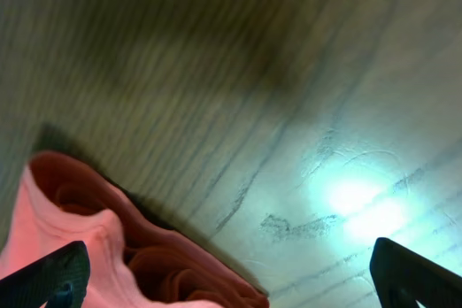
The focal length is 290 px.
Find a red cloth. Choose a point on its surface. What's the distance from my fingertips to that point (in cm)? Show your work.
Where the fingertips would meet: at (226, 263), depth ≈ 9.5 cm
Red cloth: at (157, 279), depth ≈ 16.5 cm
Forward = object depth − fingertip depth = 16.5 − 9.5 = 7.0 cm
Right of the fingertips ≈ -4.0 cm
Down from the fingertips ≈ 3.5 cm
Distance = √(forward² + right² + down²) = √(7.0² + (-4.0)² + 3.5²) = 8.8 cm
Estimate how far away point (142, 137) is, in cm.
14.9
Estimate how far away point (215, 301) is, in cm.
16.4
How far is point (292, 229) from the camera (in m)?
0.159
